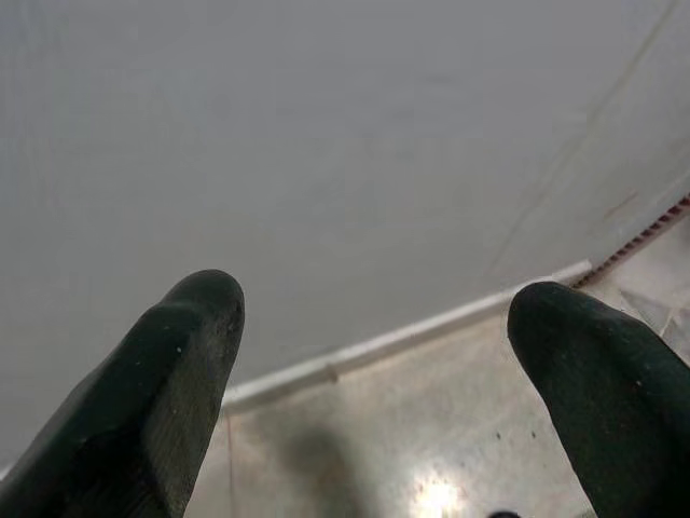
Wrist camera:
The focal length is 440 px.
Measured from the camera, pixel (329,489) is 0.665 metres away.
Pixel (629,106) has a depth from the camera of 0.360 metres.
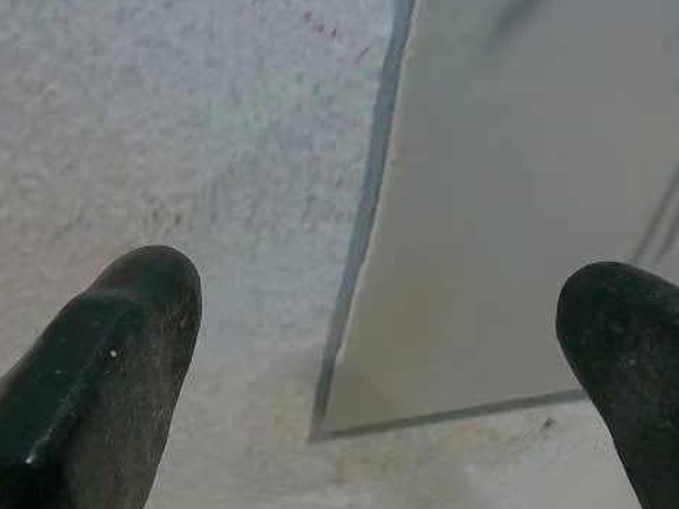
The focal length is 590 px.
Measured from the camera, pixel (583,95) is 0.149 metres away.
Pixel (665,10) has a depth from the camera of 0.144 metres.
